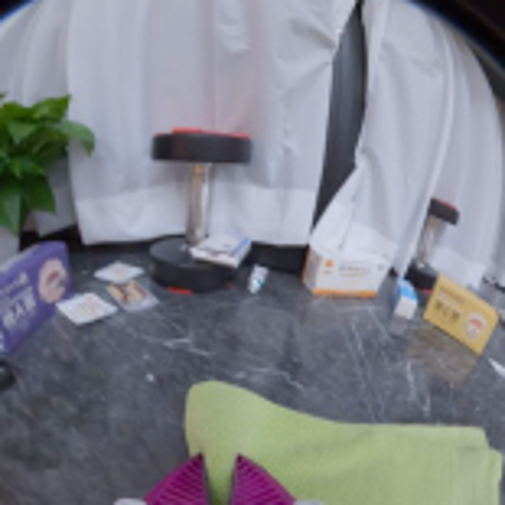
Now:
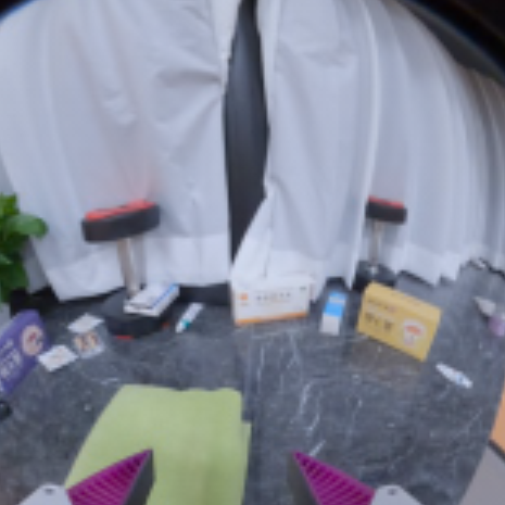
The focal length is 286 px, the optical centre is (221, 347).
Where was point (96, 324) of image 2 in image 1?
[134, 274]
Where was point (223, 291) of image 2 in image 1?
[299, 256]
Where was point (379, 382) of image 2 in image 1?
[458, 369]
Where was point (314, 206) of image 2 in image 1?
[399, 189]
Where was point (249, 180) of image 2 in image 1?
[342, 147]
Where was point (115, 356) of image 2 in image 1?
[175, 312]
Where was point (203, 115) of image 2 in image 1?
[316, 71]
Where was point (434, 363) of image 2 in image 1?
[487, 357]
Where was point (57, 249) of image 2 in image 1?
[100, 174]
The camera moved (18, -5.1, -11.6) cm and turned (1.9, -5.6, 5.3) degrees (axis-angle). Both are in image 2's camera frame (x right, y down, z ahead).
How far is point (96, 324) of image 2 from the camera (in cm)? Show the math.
In image 1: (134, 274)
Lens distortion: too large to triangulate
Estimated depth: about 64.1 cm
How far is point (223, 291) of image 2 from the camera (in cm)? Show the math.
In image 1: (299, 256)
Lens distortion: too large to triangulate
Estimated depth: about 64.0 cm
